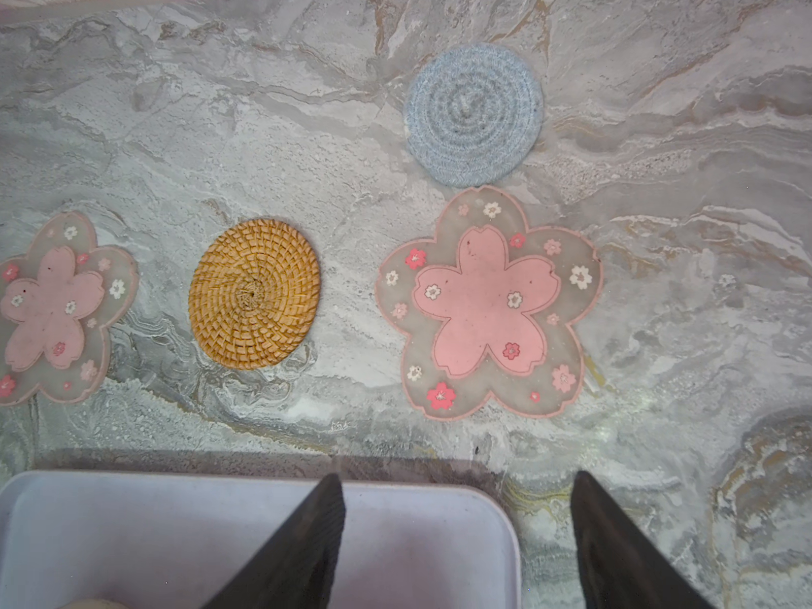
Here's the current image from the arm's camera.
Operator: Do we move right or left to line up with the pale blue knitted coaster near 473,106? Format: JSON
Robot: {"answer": "right"}
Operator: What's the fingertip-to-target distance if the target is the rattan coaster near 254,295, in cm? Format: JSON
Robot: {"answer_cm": 22.9}
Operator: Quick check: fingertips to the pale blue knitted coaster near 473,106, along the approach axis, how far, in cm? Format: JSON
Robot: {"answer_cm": 23.1}
